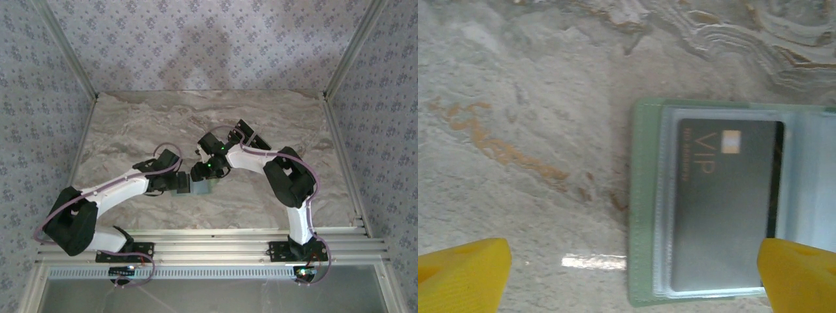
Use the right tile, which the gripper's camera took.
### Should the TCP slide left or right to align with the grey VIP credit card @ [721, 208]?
Pretty sure it's right.

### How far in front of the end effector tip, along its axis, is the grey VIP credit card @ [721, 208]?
33mm forward.

